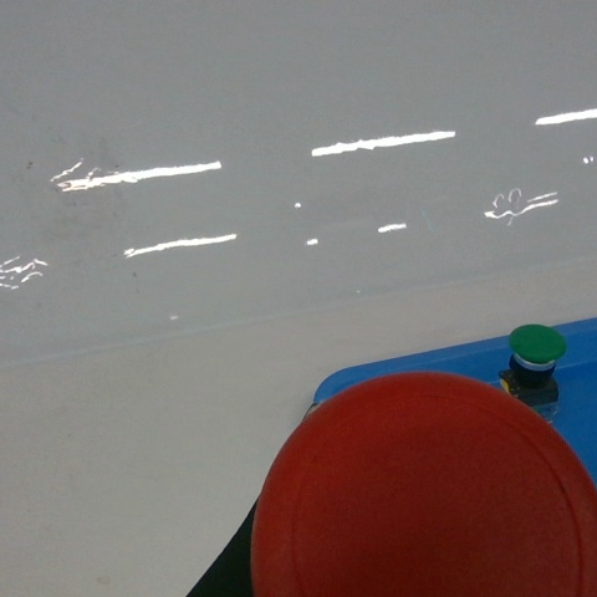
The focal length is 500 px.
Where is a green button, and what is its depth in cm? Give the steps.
Position in the image: (536, 342)
Edges: (509, 344), (565, 344)
Size in the image = 565 - 509 = 56 px
Real size ≈ 3.8 cm
Distance from the camera = focal length * real size / size in the image = 500 * 3.8 / 56 = 33.9 cm
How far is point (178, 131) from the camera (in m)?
0.49
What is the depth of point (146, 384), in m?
0.46
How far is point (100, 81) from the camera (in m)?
0.47
